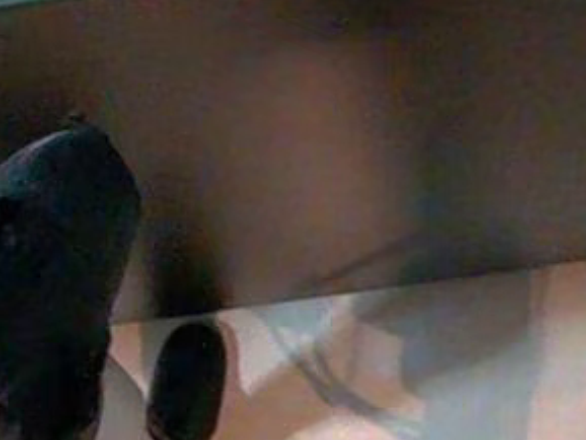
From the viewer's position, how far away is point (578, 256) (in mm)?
689

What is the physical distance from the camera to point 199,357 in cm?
74.8

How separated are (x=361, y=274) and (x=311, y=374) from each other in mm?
102

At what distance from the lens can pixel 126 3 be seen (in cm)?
28.6

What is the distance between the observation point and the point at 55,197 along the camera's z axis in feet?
0.274

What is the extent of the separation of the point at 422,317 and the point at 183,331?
21.3 centimetres

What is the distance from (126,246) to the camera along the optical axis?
0.101m

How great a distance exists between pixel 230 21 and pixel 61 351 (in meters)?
0.236

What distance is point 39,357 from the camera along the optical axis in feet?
0.256

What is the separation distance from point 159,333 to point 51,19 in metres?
0.523

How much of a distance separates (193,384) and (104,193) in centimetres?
65.7

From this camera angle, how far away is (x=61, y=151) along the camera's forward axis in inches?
3.53

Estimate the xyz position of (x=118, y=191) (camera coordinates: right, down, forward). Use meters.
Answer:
(-0.021, -0.004, 0.098)

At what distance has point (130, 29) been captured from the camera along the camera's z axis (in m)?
0.302

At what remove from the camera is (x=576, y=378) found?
0.677 m

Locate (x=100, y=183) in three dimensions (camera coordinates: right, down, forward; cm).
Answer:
(-2.2, -0.4, 9.3)

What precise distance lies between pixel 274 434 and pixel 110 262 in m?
0.659

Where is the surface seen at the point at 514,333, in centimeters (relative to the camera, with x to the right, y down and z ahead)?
(18.6, 9.4, 70.0)
